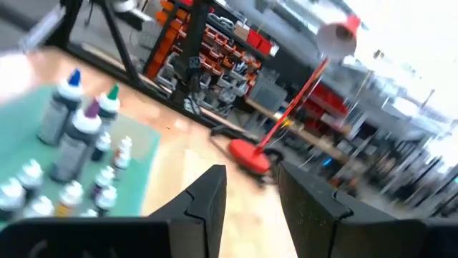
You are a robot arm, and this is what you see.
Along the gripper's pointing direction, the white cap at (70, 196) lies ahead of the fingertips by 0.109 m.
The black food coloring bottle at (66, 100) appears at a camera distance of 0.317 m.
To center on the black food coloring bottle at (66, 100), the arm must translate left.
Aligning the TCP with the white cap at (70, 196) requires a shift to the left.
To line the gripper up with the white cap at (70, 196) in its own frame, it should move 0.182 m left and 0.097 m down.
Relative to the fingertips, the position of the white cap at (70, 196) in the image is lower.
